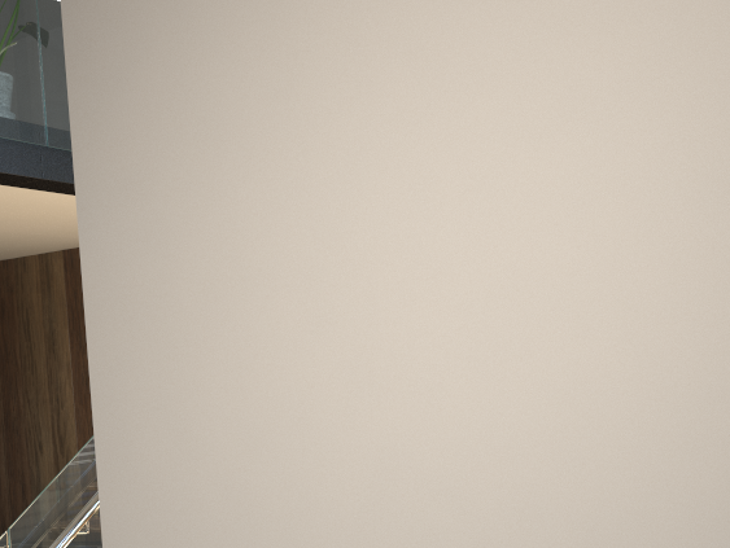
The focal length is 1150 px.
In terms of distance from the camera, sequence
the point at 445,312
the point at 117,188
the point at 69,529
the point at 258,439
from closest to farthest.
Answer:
the point at 445,312, the point at 258,439, the point at 117,188, the point at 69,529

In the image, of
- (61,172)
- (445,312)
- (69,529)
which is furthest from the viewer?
(61,172)

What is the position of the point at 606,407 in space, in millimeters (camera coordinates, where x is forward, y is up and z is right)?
(508, -58, 105)

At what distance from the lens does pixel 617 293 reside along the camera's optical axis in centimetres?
51

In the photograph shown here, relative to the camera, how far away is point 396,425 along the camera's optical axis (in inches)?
21.8

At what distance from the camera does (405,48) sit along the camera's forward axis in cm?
56

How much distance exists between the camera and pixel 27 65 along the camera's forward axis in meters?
6.85

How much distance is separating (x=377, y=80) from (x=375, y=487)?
0.65 ft

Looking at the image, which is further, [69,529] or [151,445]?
[69,529]

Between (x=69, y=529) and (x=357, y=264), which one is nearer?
(x=357, y=264)

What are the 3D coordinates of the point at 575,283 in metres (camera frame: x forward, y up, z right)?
(0.52, 0.00, 0.09)

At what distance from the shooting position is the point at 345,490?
56cm

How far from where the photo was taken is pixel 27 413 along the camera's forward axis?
10.6m

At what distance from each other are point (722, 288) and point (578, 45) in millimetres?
123

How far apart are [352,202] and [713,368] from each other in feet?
0.61

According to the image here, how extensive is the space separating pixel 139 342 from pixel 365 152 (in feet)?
0.55

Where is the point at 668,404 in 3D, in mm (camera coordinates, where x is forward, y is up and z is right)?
(497, -56, 128)

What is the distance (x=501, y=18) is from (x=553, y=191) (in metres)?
0.08

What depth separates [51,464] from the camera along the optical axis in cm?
1042

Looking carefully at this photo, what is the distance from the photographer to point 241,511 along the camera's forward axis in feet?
1.94

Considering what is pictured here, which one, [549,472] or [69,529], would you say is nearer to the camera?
[549,472]

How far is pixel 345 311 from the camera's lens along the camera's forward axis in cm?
57

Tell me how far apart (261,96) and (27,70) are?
6651 mm
